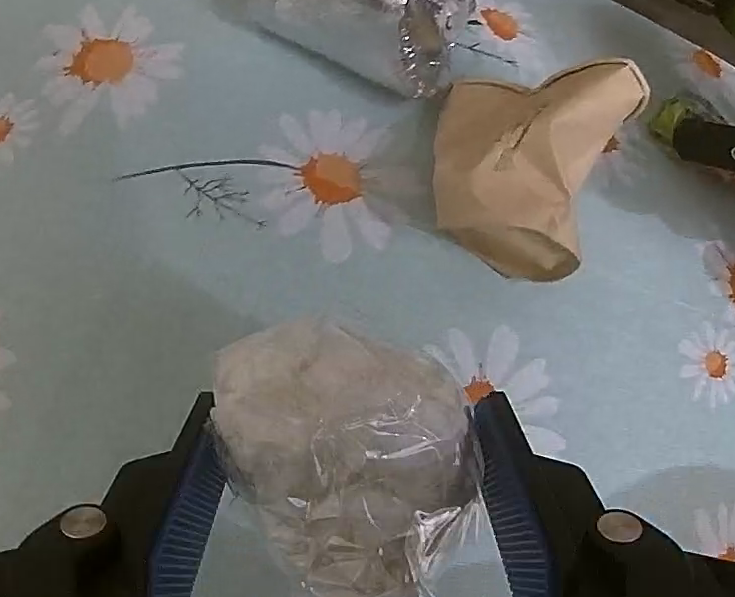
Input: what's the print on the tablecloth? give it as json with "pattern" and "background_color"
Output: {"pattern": "daisies", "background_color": "light blue"}
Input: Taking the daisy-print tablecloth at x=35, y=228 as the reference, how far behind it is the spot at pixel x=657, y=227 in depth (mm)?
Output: It's 68 millimetres farther away.
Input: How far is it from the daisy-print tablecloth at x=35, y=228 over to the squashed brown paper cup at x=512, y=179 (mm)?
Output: Roughly 158 millimetres in a straight line.
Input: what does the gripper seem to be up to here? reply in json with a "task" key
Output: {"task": "picking up a crumpled clear plastic item"}
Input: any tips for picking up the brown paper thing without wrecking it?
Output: grip it gently, since it's thin and already crumpled and will crush more if you squeeze hard.
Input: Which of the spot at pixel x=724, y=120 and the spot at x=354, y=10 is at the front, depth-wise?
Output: It's the spot at x=354, y=10.
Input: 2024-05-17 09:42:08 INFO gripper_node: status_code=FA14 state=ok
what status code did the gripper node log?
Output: the gripper node logged status code FA14.
